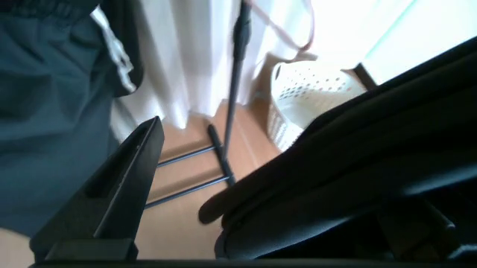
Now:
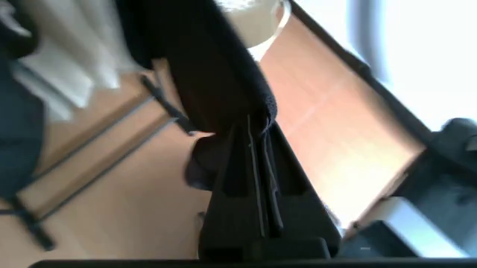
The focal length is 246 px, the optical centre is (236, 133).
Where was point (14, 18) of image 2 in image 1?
[131, 75]
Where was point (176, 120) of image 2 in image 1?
[225, 179]
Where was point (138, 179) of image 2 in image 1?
[169, 227]
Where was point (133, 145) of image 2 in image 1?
[177, 190]
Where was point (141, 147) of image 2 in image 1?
[183, 195]
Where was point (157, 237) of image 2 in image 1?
out of view
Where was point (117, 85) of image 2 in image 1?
[184, 127]
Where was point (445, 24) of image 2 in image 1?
out of view
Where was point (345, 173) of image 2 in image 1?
out of view
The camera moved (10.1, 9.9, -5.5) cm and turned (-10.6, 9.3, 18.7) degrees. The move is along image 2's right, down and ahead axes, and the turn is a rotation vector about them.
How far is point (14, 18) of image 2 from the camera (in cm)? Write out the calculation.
Match in image 1: (131, 75)
Lens distortion: small
With the camera's turn undone = (131, 75) rotated by (10.6, -9.3, -18.7) degrees = (49, 67)
Disparity in y = 67 - 18 = 49 px
Pixels from centre = 67 - 133 = -66 px
Depth = (focal length * move down - pixels from centre * move ahead) / disparity = (246 * 9.9 - (-66) * (-5.5)) / 49 = (2435.4 - 363) / 49 = 2072.4 / 49 = 42.3 cm
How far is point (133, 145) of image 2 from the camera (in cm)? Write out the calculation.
Match in image 1: (177, 190)
Lens distortion: small
With the camera's turn undone = (177, 190) rotated by (10.6, -9.3, -18.7) degrees = (151, 168)
Disparity in y = 168 - 145 = 23 px
Pixels from centre = 168 - 133 = 35 px
Depth = (focal length * move down - pixels from centre * move ahead) / disparity = (246 * 9.9 - 35 * (-5.5)) / 23 = (2435.4 - (-192.5)) / 23 = 2627.9 / 23 = 114.3 cm
